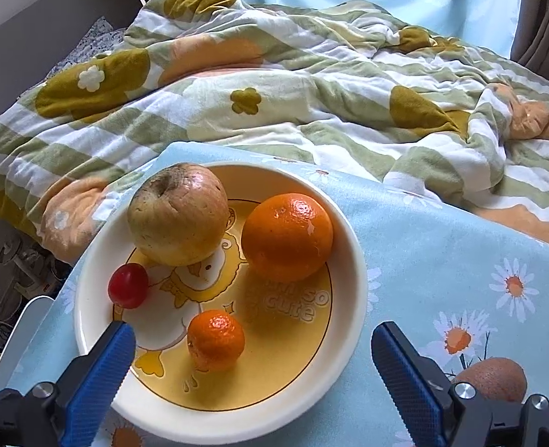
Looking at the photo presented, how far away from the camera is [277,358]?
179 mm

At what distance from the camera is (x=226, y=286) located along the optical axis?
0.21 meters

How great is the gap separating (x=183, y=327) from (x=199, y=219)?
0.08 metres

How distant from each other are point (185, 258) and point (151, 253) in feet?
0.07

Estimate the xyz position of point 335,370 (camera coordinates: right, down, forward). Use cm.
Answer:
(3.3, 7.6, 14.6)

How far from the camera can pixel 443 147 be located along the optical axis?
0.42 m

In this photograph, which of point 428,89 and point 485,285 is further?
point 428,89

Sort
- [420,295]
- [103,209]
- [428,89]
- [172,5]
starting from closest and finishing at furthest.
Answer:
[420,295] < [103,209] < [428,89] < [172,5]

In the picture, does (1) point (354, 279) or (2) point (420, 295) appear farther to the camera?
(2) point (420, 295)

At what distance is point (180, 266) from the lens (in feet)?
0.73

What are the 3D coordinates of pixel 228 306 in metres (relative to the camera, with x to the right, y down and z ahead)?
(-0.031, 0.057, 0.203)

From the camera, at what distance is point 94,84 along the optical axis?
64.0 centimetres

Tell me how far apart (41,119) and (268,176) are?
2.456 feet

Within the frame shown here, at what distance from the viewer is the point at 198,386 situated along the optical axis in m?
0.17

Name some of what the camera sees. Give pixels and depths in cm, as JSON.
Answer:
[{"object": "red cherry tomato", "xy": [127, 285], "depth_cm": 19.4}, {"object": "kiwi", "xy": [491, 379], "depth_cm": 13.0}, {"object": "cloth", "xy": [476, 260], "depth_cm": 20.8}, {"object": "small mandarin", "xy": [216, 340], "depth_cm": 15.6}, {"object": "brownish apple", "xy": [178, 213], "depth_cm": 17.6}]

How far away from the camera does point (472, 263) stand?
0.21 meters

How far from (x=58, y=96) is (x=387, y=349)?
0.89 m

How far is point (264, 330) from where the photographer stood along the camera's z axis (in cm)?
19.1
